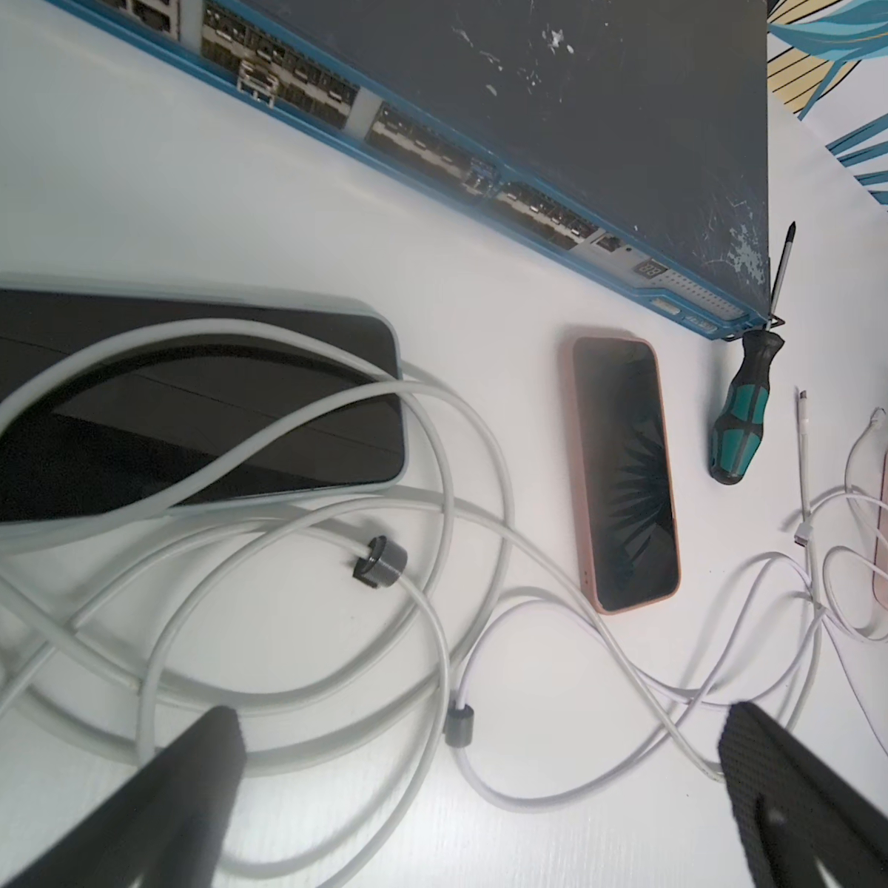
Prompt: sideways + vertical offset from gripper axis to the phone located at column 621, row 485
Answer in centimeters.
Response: 8 cm right, then 6 cm down

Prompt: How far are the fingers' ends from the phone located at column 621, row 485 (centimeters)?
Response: about 21 cm

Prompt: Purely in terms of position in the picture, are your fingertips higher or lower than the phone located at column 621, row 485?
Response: lower

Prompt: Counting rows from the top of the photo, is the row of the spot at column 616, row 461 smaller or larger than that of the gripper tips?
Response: smaller

